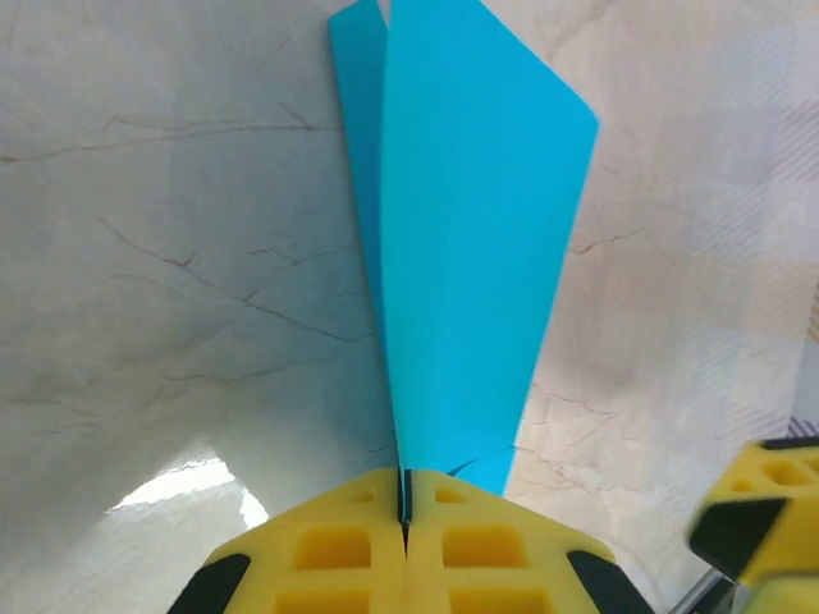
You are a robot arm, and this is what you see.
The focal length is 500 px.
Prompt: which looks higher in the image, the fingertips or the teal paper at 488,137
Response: The teal paper at 488,137

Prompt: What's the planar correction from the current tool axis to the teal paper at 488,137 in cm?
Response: 2.2 cm to the right and 5.5 cm up

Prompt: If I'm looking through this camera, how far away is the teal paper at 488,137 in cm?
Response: Roughly 12.9 cm

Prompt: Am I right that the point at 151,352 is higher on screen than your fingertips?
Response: Yes

